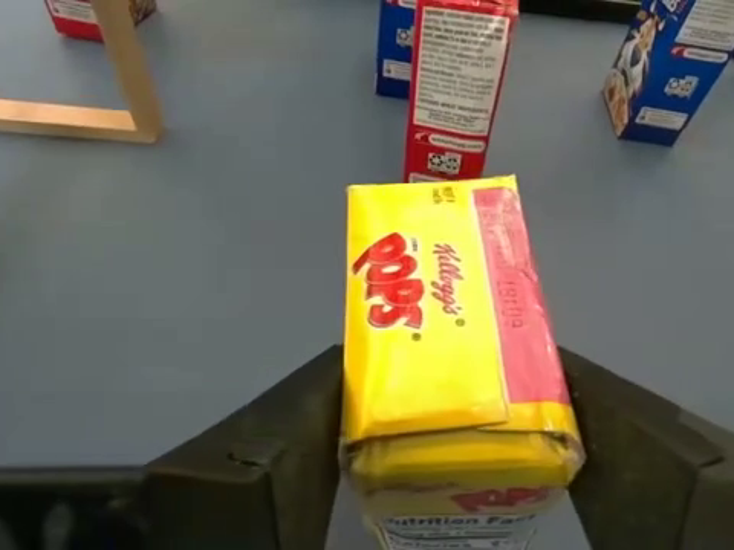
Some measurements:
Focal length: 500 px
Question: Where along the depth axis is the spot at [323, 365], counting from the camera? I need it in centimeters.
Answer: Depth: 9.4 centimeters.

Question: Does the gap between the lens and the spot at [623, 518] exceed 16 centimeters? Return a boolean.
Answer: False

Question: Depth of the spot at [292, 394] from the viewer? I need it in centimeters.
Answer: 8.1 centimeters or so.

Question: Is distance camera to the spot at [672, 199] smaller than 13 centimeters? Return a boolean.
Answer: False

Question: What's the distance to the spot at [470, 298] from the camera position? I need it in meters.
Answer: Around 0.094 meters.

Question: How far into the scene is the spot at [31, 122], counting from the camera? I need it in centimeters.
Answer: 30.4 centimeters or so.

